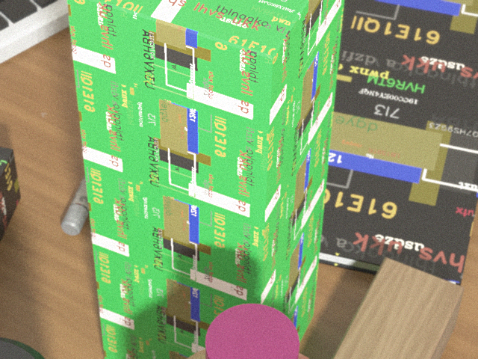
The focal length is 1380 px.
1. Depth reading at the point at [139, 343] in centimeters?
59.3 centimeters
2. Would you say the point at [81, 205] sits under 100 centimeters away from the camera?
yes
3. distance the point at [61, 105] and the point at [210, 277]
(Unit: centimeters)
23.0 centimeters
